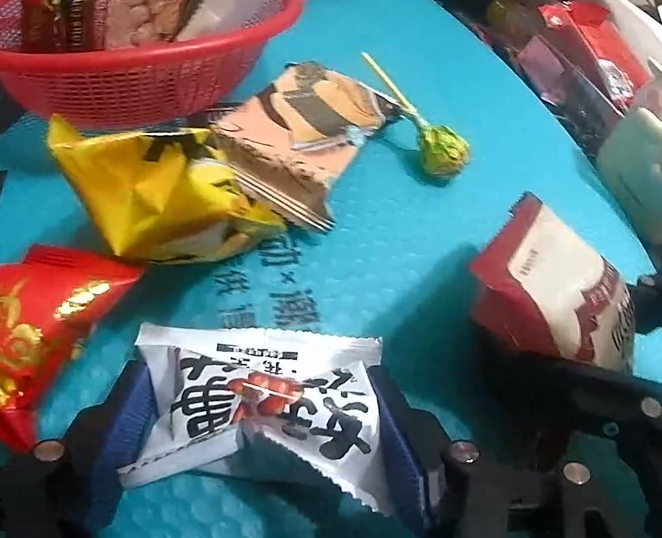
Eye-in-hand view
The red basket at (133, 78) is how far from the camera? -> 5.0 inches.
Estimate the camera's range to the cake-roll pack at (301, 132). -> 6.5 inches.
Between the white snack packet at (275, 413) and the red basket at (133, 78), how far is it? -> 4.9 inches.
